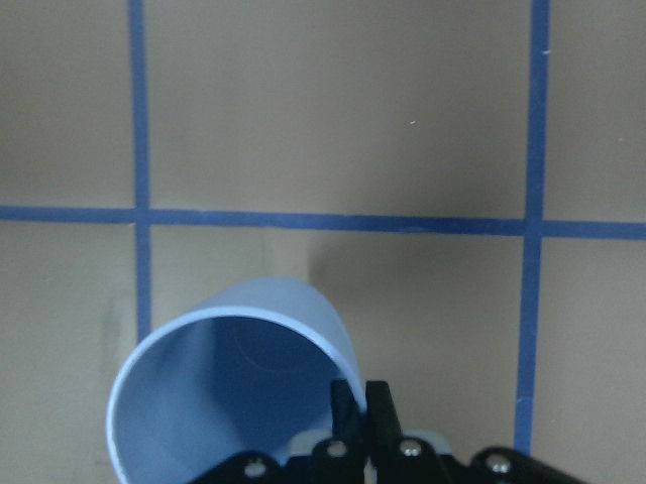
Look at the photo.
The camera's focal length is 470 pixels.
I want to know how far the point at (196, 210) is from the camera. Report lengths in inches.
12.1 in.
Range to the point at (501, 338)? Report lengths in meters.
0.298 m.
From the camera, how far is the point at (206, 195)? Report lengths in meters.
0.311 m.
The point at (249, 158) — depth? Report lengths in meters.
0.307 m.
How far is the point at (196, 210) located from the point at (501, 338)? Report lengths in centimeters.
21.3 cm.
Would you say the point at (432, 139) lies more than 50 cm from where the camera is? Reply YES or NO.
NO.
